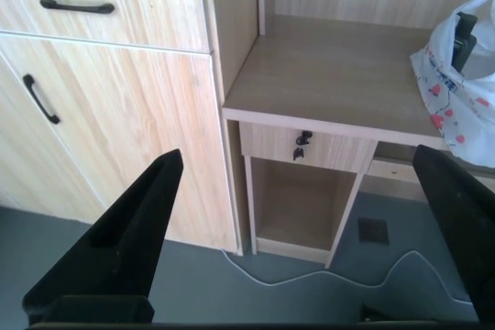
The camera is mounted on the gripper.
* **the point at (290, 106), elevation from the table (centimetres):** 0.0
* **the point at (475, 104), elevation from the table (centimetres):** 7.8
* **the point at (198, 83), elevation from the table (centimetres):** 4.9
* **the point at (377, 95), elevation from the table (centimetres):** 0.0
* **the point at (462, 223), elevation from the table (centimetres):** 29.3
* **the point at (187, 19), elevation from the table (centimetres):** 16.0
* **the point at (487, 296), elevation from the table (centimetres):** 29.0
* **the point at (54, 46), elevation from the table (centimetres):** 8.9
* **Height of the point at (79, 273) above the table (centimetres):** 30.4
